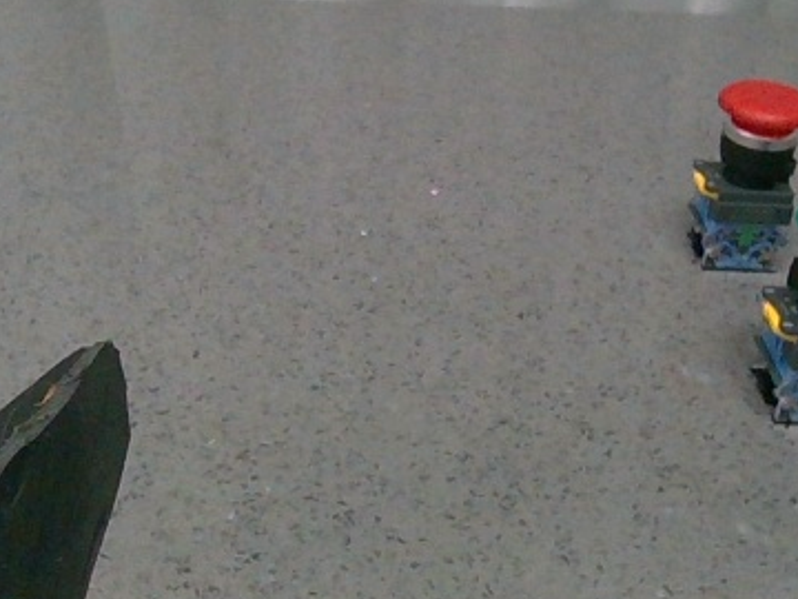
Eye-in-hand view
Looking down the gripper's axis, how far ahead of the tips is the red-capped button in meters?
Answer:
0.235
